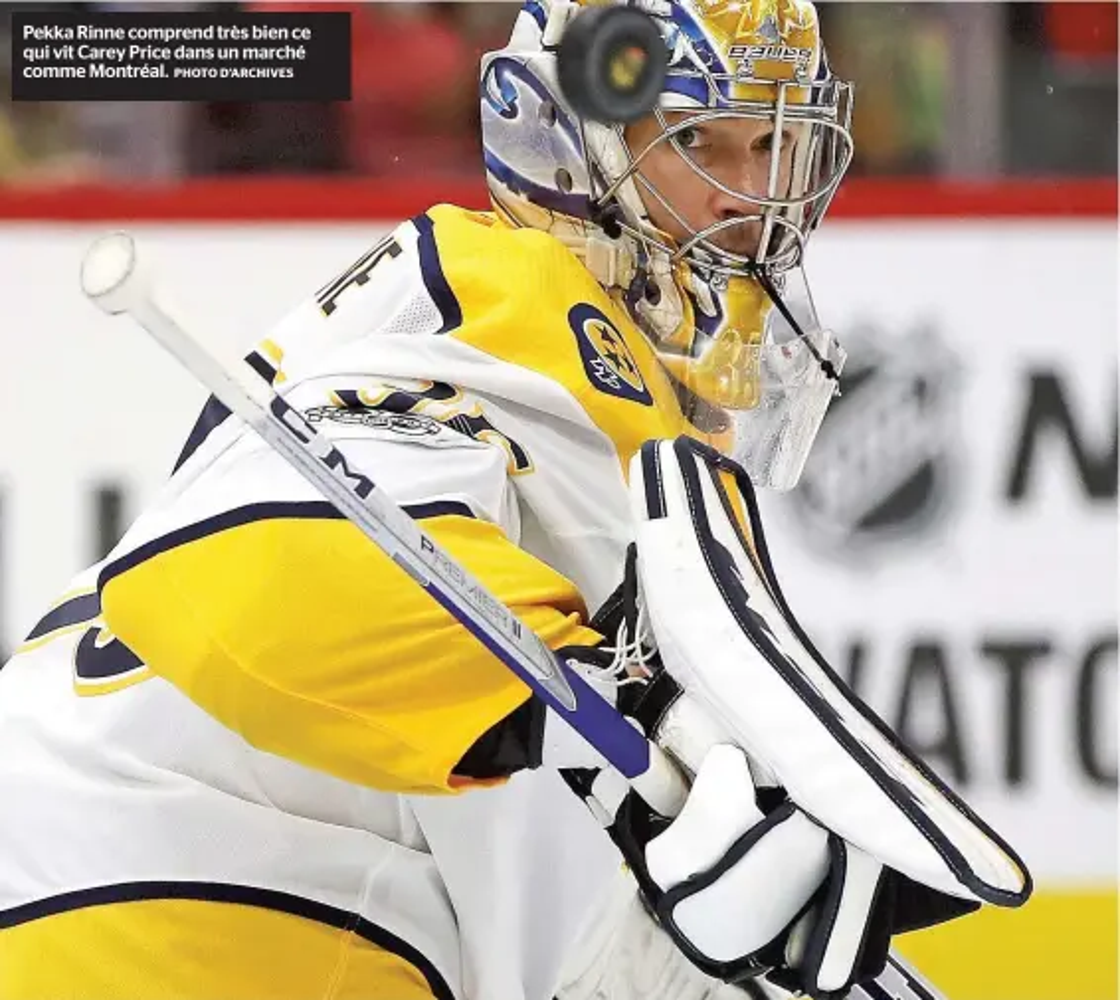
How much is the width of the stick shaft?
[1] 0.03 m
[2] 0.05 m
[1]
Give me the range from the camera to the stick shaft.
[1] 0.43 m
[2] 1.32 m
[3] 0.75 m
[4] 2.31 m
[4]
